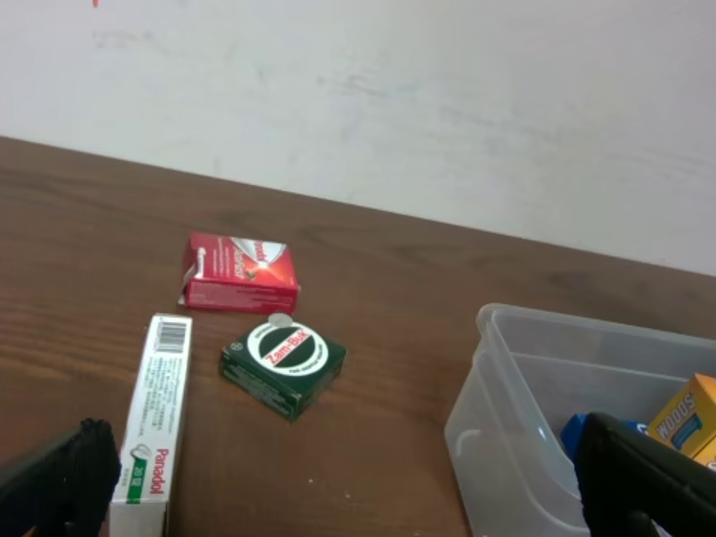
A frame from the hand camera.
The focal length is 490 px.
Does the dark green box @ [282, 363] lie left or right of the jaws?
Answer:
left
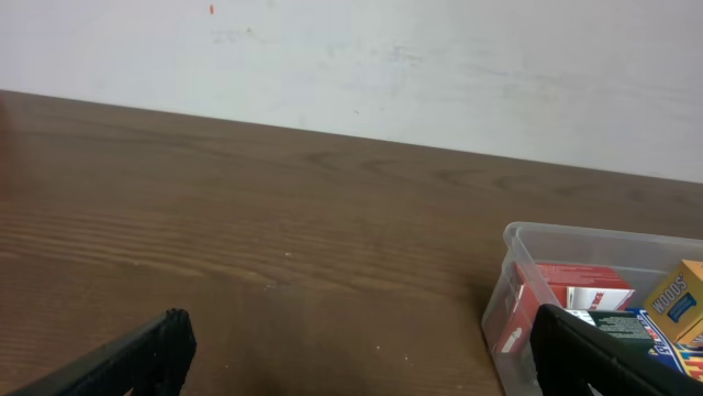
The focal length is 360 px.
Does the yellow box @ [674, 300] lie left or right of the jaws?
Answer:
right
